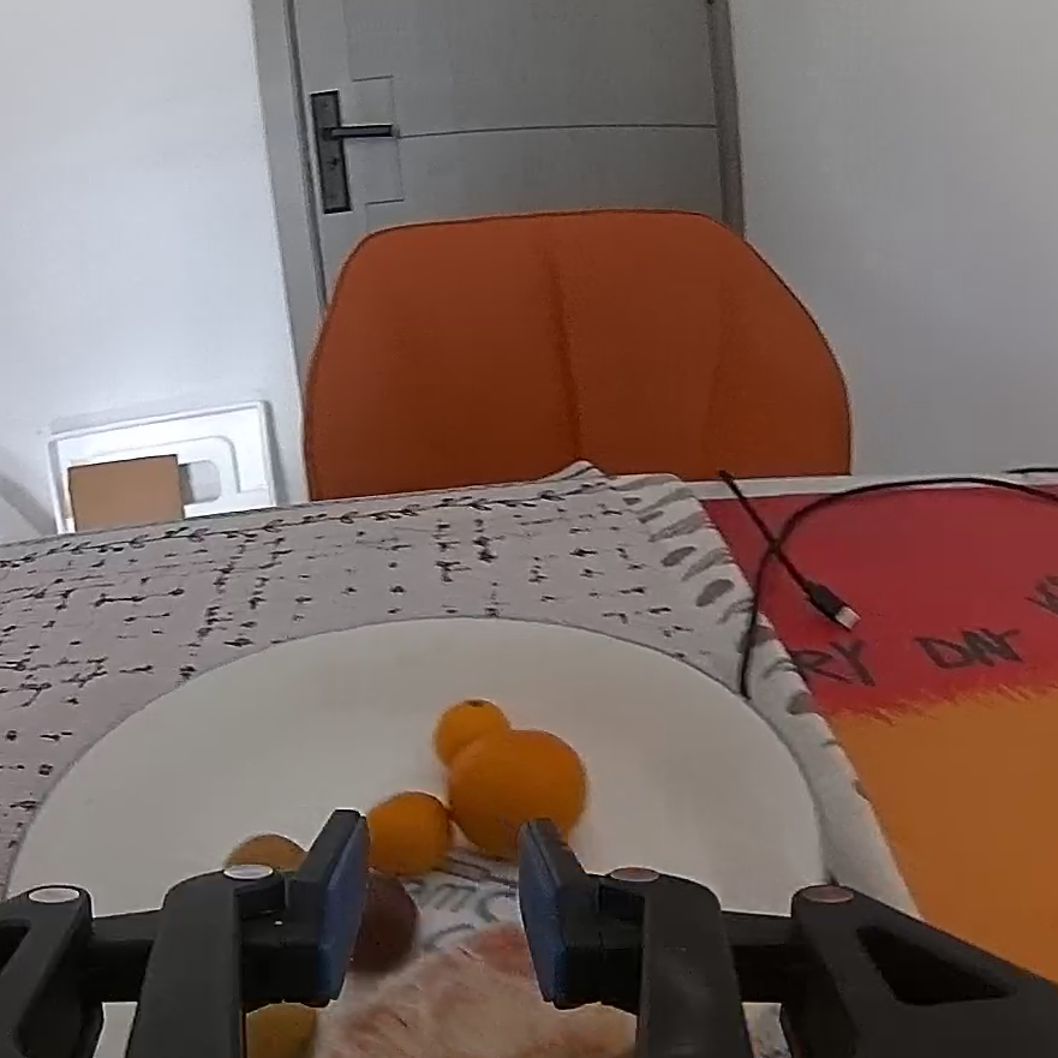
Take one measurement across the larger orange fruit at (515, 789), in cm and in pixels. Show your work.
Physical span ≈ 3.8 cm
Edges: (454, 818), (580, 759)
Span in pixels = √((580 − 454)² + (818 − 759)²) = 139 px
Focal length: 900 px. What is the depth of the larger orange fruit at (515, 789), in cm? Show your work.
Distance = focal length × physical span / span in pixels = 900 × 3.8 / 139 = 24.6 cm
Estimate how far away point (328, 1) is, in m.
1.360
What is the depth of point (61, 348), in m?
1.648
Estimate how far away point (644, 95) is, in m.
1.461
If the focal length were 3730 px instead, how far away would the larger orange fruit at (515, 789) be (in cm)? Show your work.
Distance = focal length × physical span / span in pixels = 3730 × 3.8 / 139 = 102.0 cm
